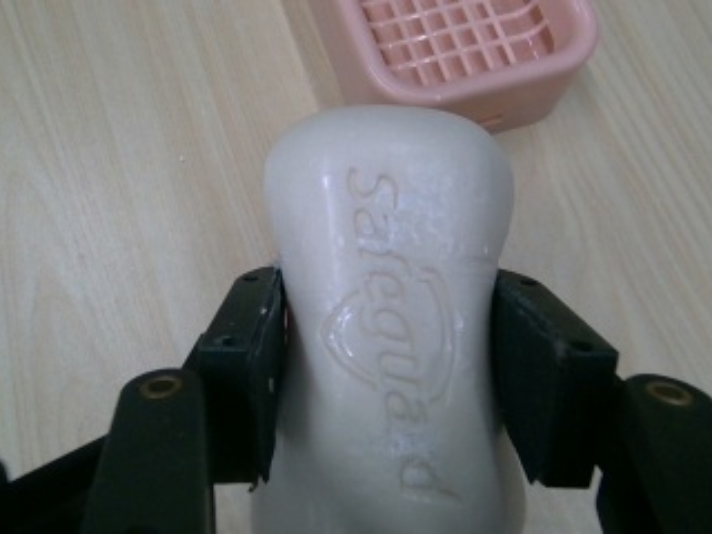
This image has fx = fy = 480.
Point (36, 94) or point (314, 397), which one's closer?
Should be point (314, 397).
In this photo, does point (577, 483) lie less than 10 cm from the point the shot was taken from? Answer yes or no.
yes
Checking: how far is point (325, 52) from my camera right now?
Estimated at 19.3 cm.
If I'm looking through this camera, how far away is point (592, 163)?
Around 19.0 cm.
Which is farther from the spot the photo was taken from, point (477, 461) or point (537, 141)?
Point (537, 141) is further.
